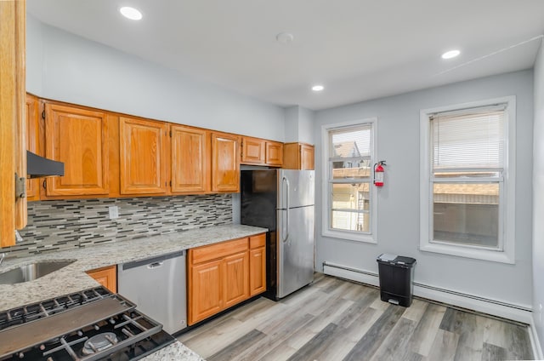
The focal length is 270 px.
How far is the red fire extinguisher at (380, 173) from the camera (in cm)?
379.1
